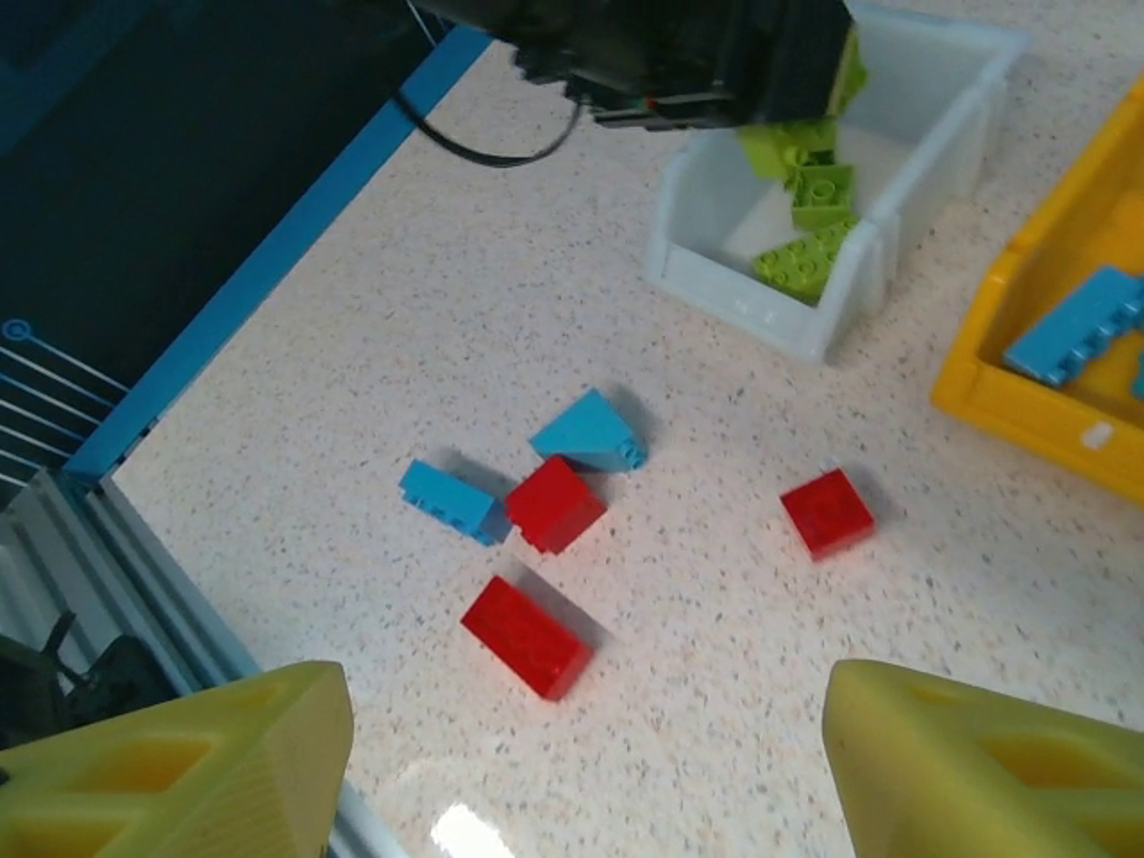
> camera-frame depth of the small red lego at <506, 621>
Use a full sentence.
Along the camera's viewing axis, the small red lego at <506, 621> is 0.356 meters out.
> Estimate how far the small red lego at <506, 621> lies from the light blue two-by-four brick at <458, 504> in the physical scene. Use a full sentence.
The estimated distance from the small red lego at <506, 621> to the light blue two-by-four brick at <458, 504> is 0.070 meters.
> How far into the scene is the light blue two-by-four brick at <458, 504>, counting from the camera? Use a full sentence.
From the viewpoint of this photo, the light blue two-by-four brick at <458, 504> is 0.386 meters away.
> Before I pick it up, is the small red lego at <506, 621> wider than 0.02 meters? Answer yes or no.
yes
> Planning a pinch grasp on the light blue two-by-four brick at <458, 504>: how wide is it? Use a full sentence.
Measured across, the light blue two-by-four brick at <458, 504> comes to 0.025 meters.
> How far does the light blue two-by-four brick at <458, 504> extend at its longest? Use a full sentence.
Along its longest axis, the light blue two-by-four brick at <458, 504> measures 0.069 meters.
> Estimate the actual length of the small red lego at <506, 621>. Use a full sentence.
Along its longest axis, the small red lego at <506, 621> measures 0.065 meters.
